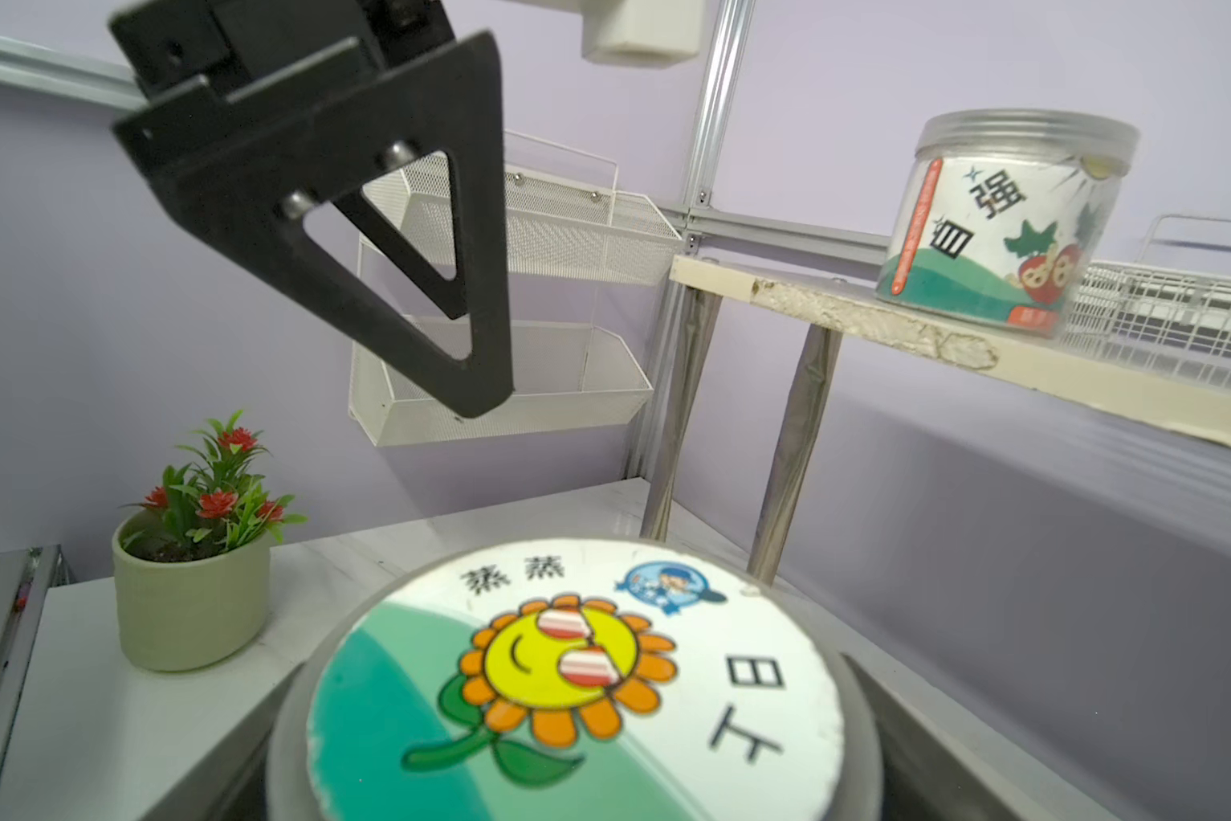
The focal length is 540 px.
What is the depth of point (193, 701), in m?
0.392
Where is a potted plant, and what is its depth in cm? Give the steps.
Position in the image: (194, 542)
Endpoints: (141, 502), (267, 600)
Size in the image = √((267 − 141)² + (600 − 502)²) = 160 px
Actual size ≈ 12.0 cm
Distance = focal length × actual size / size in the image = 540 × 12.0 / 160 = 40.5 cm
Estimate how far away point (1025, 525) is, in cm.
51.6
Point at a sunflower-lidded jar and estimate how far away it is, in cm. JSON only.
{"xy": [1019, 174], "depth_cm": 23.5}
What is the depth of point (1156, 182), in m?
0.436
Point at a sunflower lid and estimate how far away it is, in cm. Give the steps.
Position in the image: (574, 706)
Endpoints: (311, 705), (839, 705)
Size in the image = 839 − 311 = 528 px
Actual size ≈ 6.7 cm
Distance = focal length × actual size / size in the image = 540 × 6.7 / 528 = 6.9 cm
